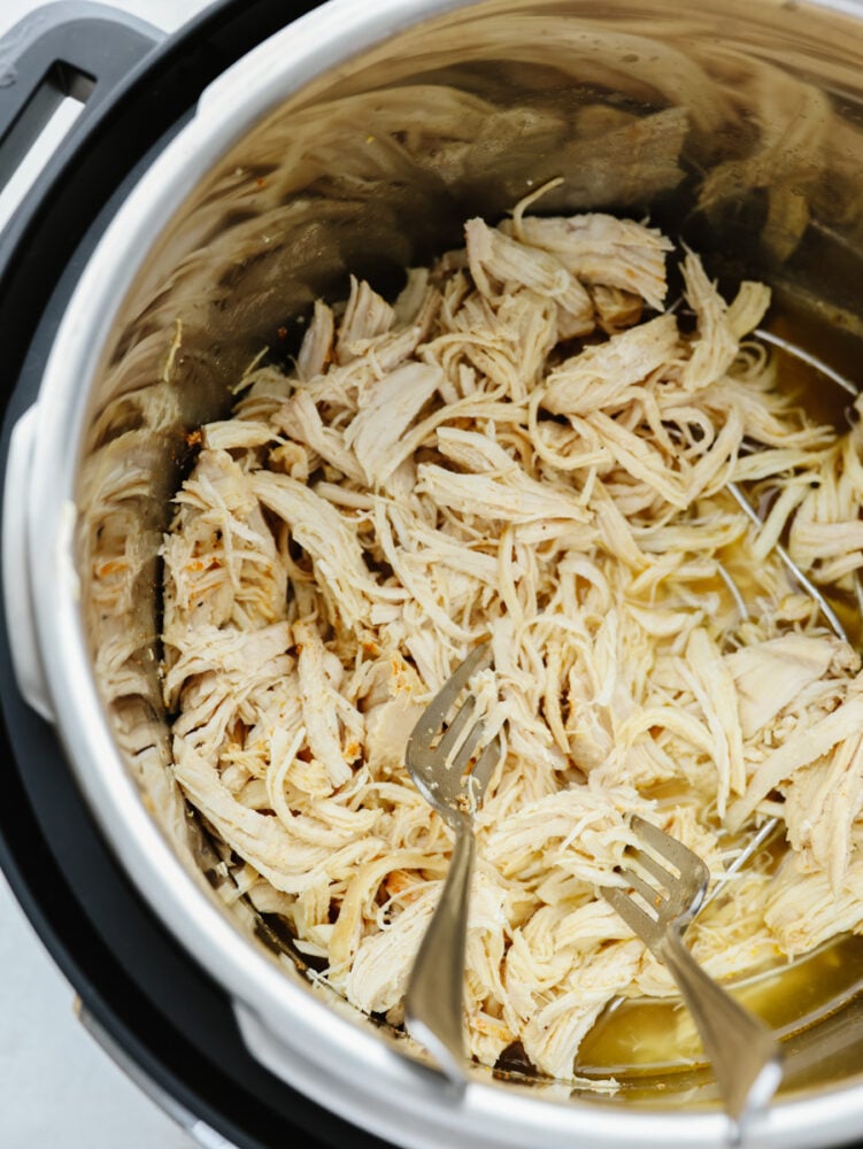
Depth comparison of the metal fork at pixel (456,804) and the fork handle at pixel (444,966): the farther is the metal fork.
From the viewpoint of this photo, the fork tine at pixel (446,700) is 52.5 cm away.
The Euclidean distance from the fork handle at pixel (444,966) to the metal fork at pixel (456,804) measures 9.6 cm.
